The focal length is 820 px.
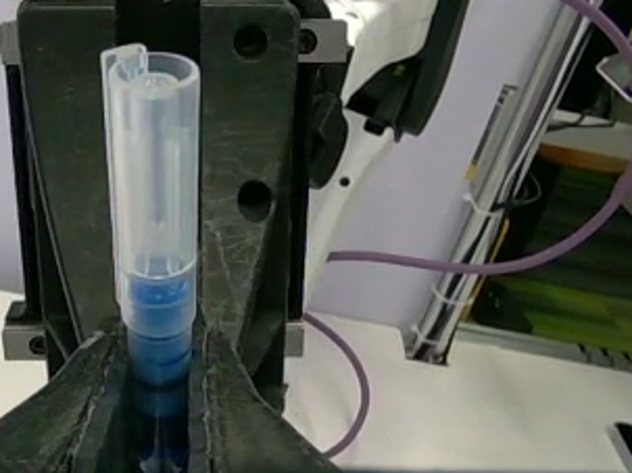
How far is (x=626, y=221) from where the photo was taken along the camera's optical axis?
12.989 feet

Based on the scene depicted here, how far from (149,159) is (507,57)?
2.391ft

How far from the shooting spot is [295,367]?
0.83 meters

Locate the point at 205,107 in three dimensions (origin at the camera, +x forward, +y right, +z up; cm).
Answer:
(17.0, -2.3, 2.7)

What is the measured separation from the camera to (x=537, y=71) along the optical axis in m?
0.78

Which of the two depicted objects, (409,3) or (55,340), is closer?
(55,340)

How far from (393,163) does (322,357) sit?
0.691ft

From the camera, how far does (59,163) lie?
164 millimetres

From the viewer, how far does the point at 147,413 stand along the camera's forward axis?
12.7cm

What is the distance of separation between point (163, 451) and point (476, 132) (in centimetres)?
72.7

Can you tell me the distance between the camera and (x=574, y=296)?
3114 mm

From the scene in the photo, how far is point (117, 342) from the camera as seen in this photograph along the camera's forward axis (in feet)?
0.42

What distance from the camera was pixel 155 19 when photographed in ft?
0.58

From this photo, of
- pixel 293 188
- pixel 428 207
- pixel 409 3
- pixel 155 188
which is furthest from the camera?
pixel 428 207

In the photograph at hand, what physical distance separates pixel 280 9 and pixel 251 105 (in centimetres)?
2.1

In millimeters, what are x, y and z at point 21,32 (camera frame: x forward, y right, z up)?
(165, -61, 43)

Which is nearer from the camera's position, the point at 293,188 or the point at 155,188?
the point at 155,188

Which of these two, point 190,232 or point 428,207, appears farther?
point 428,207

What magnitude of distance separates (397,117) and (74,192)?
1.354ft

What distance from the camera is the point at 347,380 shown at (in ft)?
2.75

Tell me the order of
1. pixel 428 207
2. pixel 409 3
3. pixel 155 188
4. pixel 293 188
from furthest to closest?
1. pixel 428 207
2. pixel 409 3
3. pixel 293 188
4. pixel 155 188

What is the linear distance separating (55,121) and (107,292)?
38 mm

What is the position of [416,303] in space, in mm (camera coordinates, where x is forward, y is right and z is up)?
(926, 107, -74)
